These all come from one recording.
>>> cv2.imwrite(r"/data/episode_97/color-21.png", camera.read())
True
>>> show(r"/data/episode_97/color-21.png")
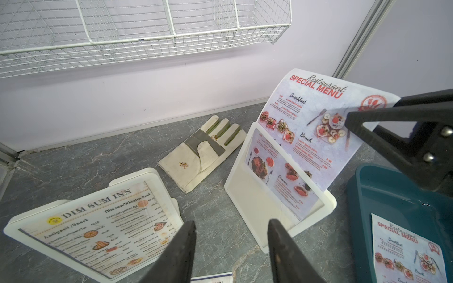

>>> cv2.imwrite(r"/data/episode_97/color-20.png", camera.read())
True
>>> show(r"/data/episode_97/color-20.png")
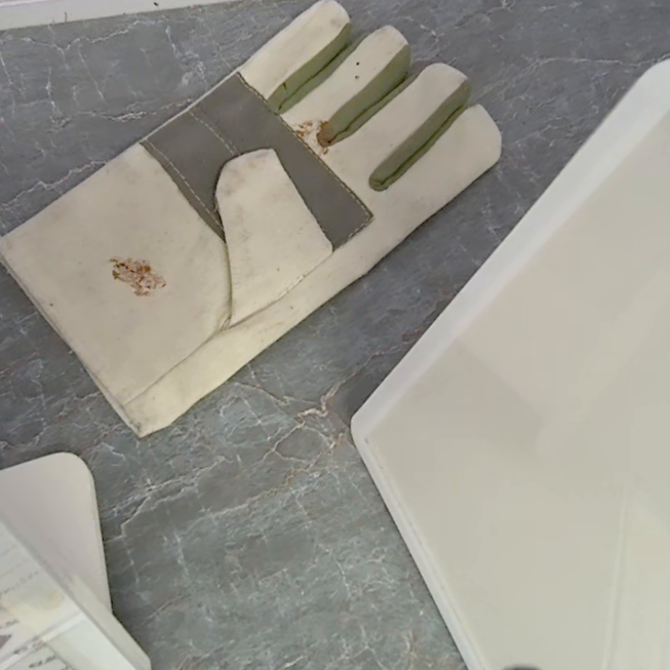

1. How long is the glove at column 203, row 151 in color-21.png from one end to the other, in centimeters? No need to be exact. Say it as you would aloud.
twenty-five centimetres
